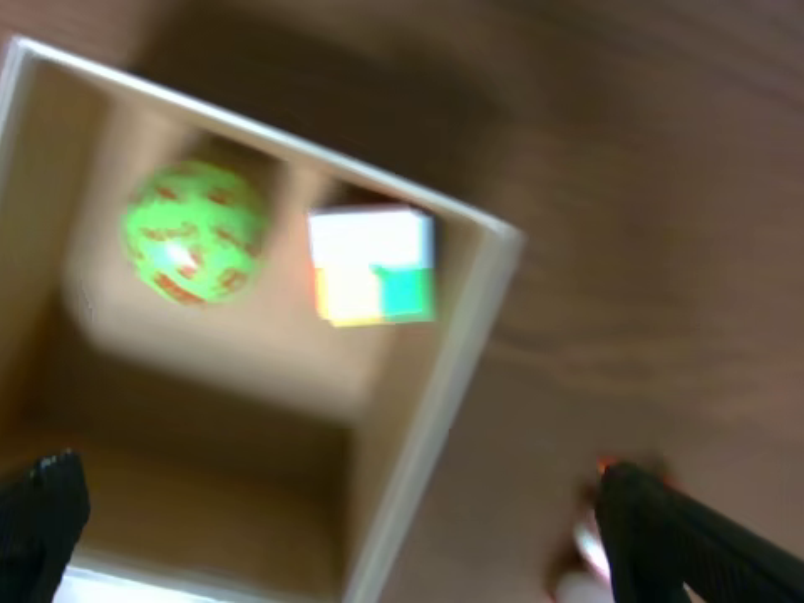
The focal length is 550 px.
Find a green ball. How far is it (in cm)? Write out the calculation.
Position in the image: (195, 223)
Opposite edges: (172, 298), (216, 166)
Size in pixels = sqrt((216 - 172)^2 + (298 - 166)^2) = 139 px
True size: about 6.1 cm
Depth = focal length * true size / size in pixels = 550 * 6.1 / 139 = 24.1 cm
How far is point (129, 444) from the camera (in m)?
0.31
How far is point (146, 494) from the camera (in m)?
0.27
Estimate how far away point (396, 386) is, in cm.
27.4
